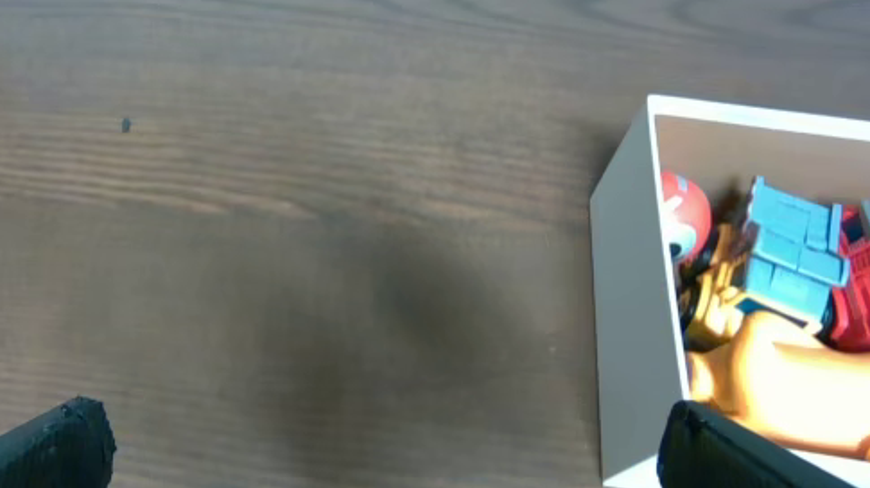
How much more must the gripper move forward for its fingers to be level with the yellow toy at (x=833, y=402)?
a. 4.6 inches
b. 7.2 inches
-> a. 4.6 inches
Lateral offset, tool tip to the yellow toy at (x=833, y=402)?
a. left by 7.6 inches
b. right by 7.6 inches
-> b. right by 7.6 inches
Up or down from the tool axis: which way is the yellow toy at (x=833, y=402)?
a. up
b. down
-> b. down
